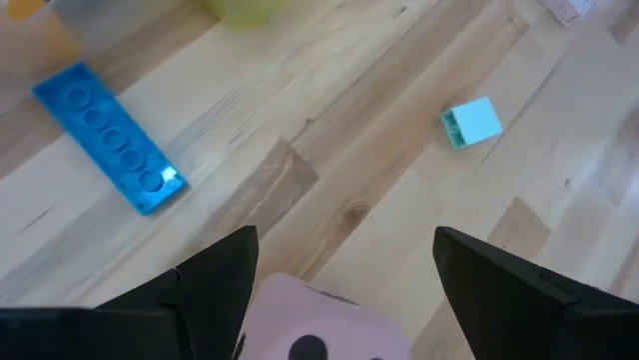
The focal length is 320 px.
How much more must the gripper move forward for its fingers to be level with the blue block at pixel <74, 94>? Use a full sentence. The approach-axis offset between the TCP and the blue block at pixel <74, 94> is 9.8 cm.
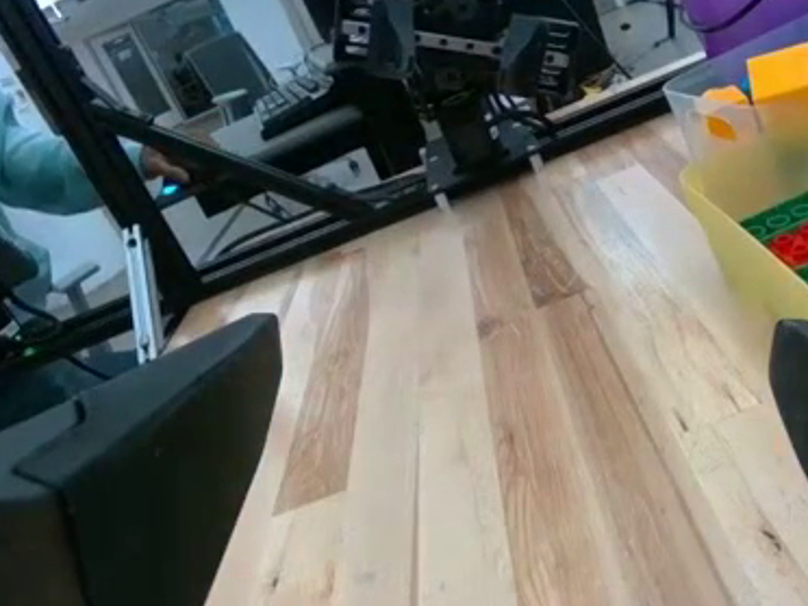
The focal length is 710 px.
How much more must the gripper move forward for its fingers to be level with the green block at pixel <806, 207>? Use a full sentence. The approach-axis offset between the TCP and the green block at pixel <806, 207> is 30.8 cm.
